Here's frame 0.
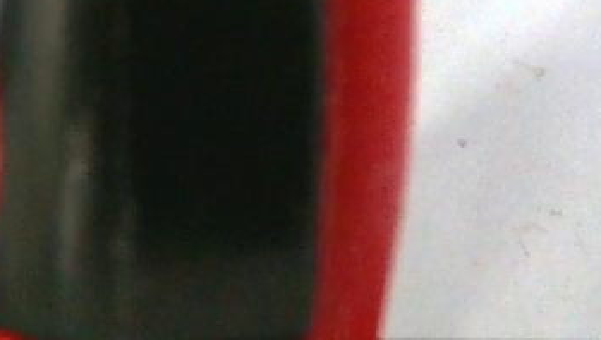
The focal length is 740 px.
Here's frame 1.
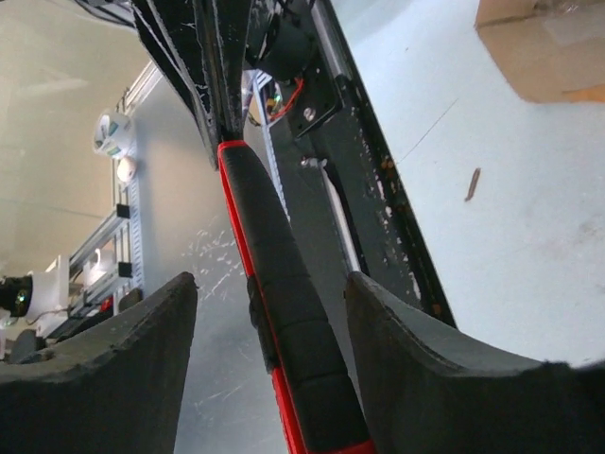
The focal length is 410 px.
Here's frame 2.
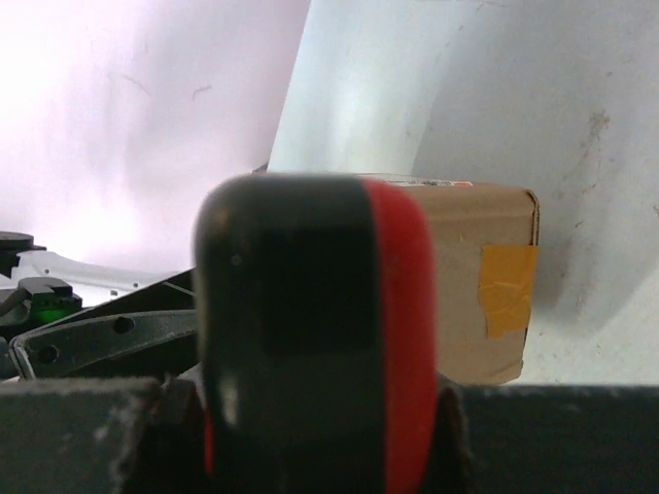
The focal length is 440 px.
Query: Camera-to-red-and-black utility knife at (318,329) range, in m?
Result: 0.049 m
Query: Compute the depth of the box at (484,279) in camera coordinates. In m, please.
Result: 0.204 m
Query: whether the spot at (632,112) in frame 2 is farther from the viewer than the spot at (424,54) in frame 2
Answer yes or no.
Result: no
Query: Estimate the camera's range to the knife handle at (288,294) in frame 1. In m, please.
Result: 0.133 m
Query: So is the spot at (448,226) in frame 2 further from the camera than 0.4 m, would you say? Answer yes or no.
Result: no
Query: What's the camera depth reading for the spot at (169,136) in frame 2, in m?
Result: 0.713 m
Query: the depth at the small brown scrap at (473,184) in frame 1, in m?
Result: 0.341 m
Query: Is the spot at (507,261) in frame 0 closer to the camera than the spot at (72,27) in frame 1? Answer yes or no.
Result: yes
